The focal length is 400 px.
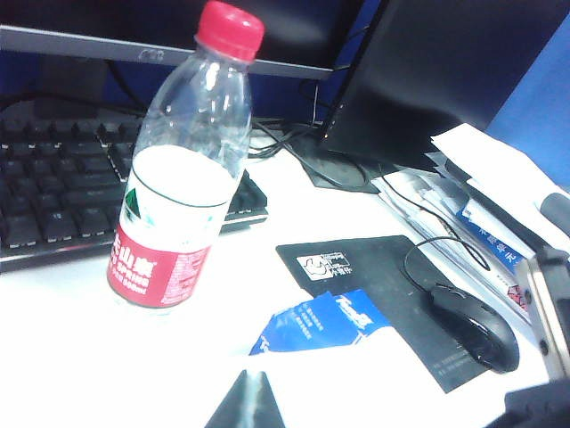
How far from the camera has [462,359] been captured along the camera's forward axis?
423mm

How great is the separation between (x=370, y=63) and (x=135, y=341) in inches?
17.44

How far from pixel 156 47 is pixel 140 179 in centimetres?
16.7

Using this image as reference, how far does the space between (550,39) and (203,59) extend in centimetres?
69.2

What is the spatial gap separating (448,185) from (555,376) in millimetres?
531

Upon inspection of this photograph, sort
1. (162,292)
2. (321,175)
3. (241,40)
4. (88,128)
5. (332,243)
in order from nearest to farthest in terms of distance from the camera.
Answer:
(241,40)
(162,292)
(88,128)
(332,243)
(321,175)

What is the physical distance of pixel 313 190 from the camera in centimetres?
57.8

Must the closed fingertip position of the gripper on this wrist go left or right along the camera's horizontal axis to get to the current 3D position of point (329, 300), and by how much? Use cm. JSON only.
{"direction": "right", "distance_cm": 3.5}

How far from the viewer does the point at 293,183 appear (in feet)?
1.87

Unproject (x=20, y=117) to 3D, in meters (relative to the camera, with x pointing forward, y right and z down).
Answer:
(0.355, -0.238, -0.086)

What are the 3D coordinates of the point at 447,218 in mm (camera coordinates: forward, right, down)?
(595, 227, 4)

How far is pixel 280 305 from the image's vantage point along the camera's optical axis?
37.6 cm

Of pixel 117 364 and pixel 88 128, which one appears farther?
pixel 88 128

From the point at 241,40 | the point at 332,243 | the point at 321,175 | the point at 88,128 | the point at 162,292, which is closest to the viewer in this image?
the point at 241,40

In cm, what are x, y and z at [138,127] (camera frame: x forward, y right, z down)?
(41.0, -15.6, -8.9)

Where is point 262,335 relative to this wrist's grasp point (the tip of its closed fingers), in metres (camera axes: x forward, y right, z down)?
(0.207, -0.013, 0.052)

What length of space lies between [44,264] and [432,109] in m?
0.57

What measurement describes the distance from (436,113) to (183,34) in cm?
44.1

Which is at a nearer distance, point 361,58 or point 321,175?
point 361,58

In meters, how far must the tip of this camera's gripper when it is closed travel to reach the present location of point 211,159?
0.15

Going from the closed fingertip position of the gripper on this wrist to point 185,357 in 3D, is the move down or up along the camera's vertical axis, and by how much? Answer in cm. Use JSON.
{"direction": "down", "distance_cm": 6.5}

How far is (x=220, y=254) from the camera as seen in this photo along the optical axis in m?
0.40

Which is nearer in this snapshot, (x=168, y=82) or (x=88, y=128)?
(x=168, y=82)

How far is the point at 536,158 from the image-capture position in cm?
70.2

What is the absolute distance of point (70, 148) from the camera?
344mm

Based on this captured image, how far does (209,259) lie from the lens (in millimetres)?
383

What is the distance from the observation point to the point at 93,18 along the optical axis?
29.4 centimetres
